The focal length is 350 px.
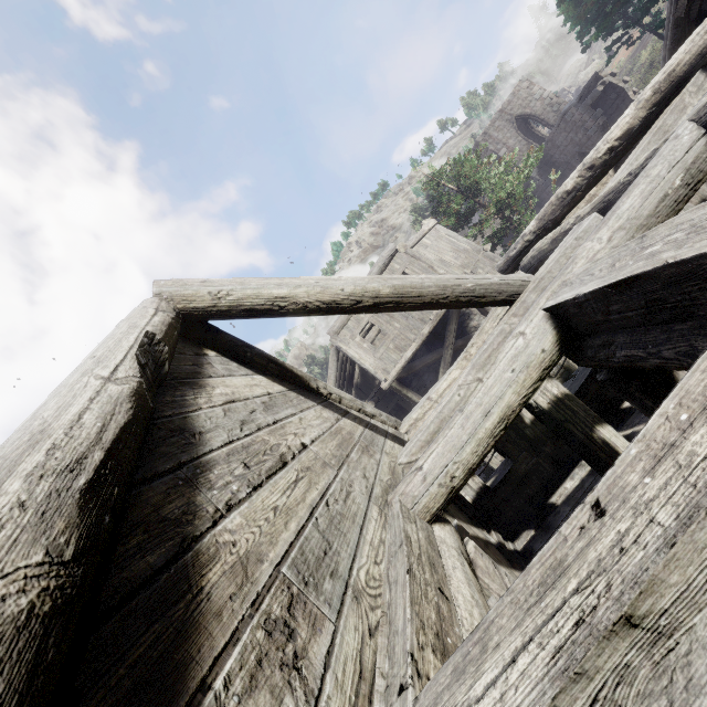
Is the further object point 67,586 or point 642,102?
point 642,102

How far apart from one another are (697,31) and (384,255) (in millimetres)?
9923

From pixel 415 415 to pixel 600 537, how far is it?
6242 mm

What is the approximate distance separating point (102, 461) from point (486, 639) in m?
1.36

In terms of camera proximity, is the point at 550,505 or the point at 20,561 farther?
the point at 550,505

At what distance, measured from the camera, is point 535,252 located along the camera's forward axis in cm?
636

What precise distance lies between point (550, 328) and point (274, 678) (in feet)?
9.80

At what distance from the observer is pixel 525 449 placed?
7.04 metres

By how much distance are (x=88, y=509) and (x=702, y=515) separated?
154cm

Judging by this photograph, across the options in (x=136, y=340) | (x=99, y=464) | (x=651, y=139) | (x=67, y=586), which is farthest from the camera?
(x=651, y=139)

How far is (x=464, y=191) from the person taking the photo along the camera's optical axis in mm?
17422

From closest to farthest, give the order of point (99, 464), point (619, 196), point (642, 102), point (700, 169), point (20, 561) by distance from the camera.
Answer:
point (20, 561)
point (99, 464)
point (700, 169)
point (619, 196)
point (642, 102)

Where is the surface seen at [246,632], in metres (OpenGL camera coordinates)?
(-0.38, -1.00, -1.26)

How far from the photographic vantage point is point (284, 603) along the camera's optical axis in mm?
1480

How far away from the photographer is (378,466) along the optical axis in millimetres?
4020

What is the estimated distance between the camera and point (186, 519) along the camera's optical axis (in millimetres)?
1544

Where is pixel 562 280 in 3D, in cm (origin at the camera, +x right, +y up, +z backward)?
(185, 65, -312)

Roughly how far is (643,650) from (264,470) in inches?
78.5

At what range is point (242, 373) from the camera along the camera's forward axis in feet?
12.7

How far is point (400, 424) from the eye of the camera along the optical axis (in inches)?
286

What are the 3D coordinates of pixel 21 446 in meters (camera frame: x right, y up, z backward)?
(-1.01, -0.28, -1.07)

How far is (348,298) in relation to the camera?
4078 millimetres

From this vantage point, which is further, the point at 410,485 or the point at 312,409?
the point at 312,409
